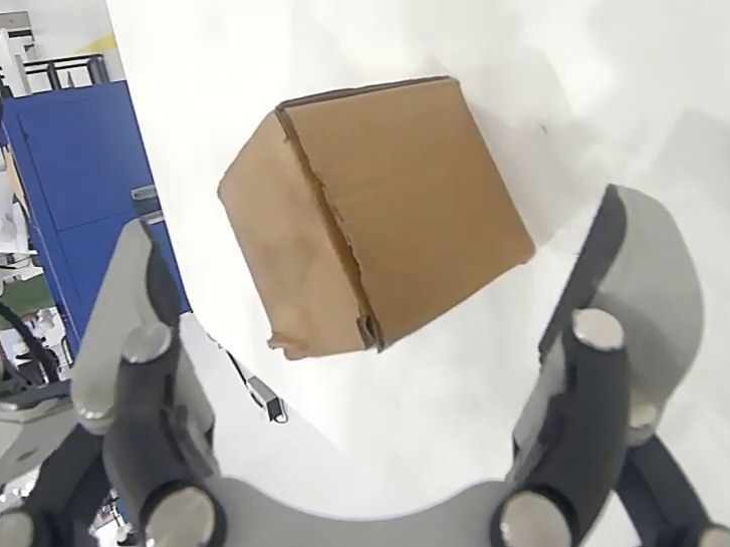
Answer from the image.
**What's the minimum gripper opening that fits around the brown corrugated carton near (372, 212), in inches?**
4.2 in

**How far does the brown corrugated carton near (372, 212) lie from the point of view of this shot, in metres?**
0.156 m

